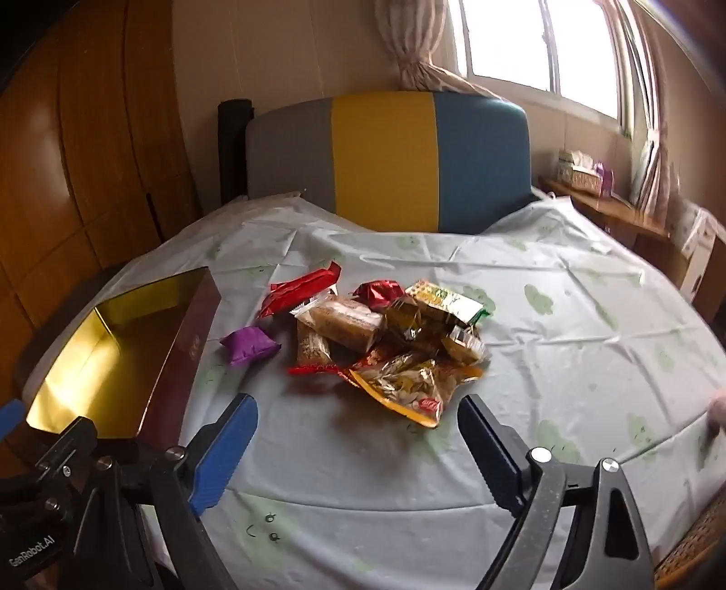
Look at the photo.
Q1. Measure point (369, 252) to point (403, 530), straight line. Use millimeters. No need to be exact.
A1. 384 mm

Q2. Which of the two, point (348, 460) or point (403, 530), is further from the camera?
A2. Point (348, 460)

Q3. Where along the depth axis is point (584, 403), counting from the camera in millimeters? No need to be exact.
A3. 194 mm

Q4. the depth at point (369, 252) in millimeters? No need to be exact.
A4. 439 mm

